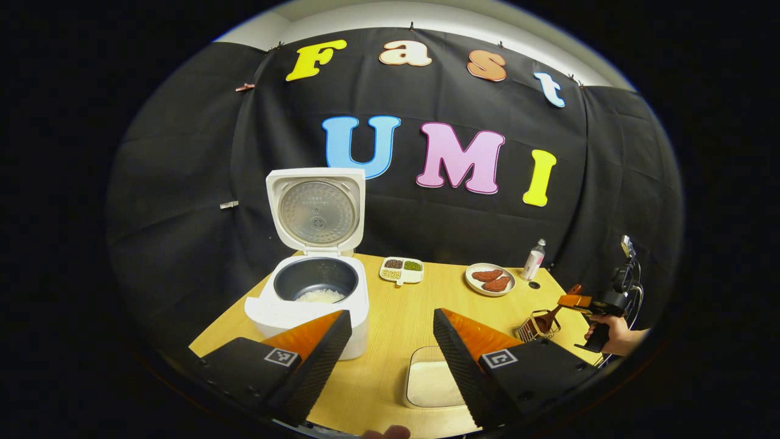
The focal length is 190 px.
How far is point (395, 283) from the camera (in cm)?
63.3
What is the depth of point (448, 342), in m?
0.10
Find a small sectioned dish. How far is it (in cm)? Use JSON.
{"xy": [402, 270], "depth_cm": 69.5}
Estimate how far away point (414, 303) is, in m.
0.53
